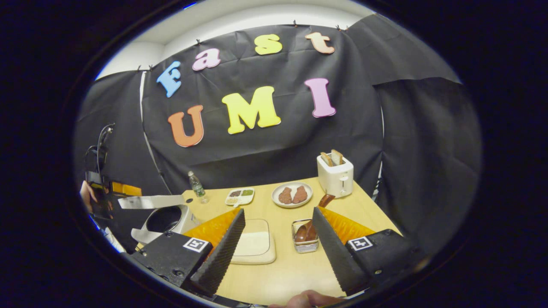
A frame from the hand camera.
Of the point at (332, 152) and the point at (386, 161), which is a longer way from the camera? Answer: the point at (386, 161)
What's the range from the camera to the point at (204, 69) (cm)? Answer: 73.0 centimeters
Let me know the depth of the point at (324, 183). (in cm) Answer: 62.6 centimeters
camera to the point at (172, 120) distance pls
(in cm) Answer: 79.0 centimeters
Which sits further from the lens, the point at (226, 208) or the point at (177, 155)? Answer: the point at (177, 155)
